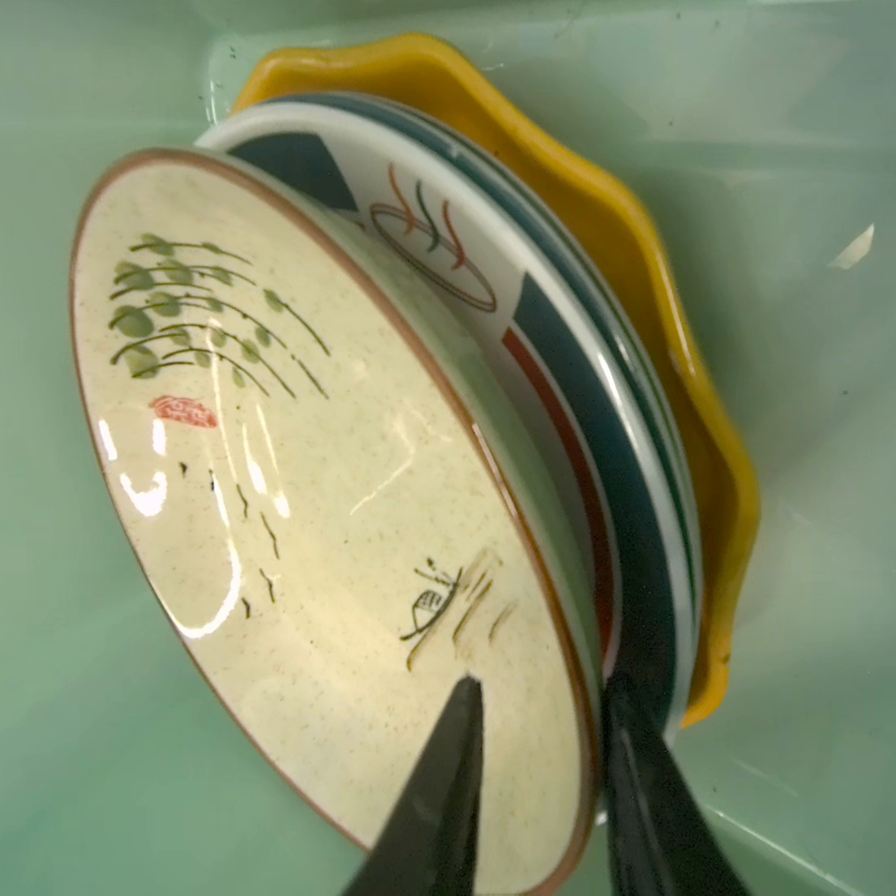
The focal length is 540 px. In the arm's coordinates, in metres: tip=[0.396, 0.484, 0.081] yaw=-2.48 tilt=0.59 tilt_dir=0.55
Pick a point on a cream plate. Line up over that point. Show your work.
Cream plate: at (306, 495)
Where the gripper would land: (656, 529)
Offset right in the picture ≈ -0.080 m
Offset up in the picture ≈ 0.004 m
Picture right, in the arm's axes = (cos(yaw), sin(yaw)) = (cos(-2.48), sin(-2.48)) = (-0.789, -0.614)
Picture up, in the arm's axes = (-sin(yaw), cos(yaw)) = (0.614, -0.789)
Move = offset right × picture right + offset up × picture up = -0.080 × (-0.789, -0.614) + 0.004 × (0.614, -0.789) = (0.066, 0.046) m
Goal = tip + move = (0.396, 0.484) + (0.066, 0.046) = (0.462, 0.530) m
Distance to move = √(0.066² + 0.046²) = 0.080 m
Lined up before the move (within 0.02 m)? 0.080 ≥ 0.02, so no
